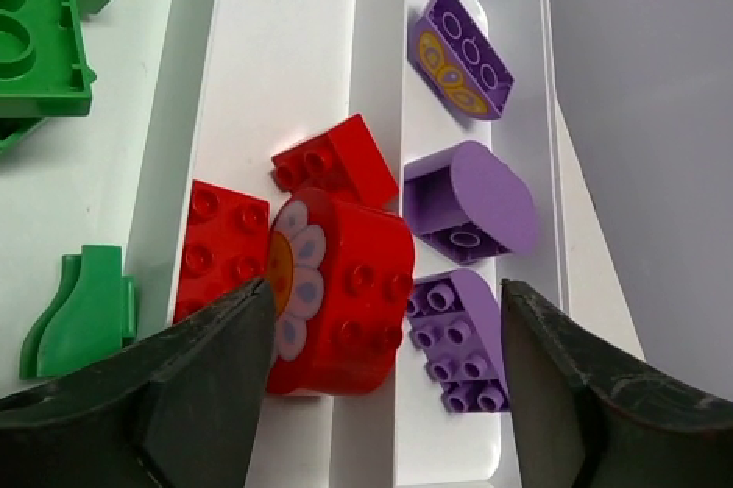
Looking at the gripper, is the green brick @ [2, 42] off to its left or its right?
Left.

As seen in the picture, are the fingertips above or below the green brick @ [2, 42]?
Below.

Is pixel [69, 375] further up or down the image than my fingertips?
Down.

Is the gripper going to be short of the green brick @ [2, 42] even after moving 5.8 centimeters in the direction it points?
Nope.

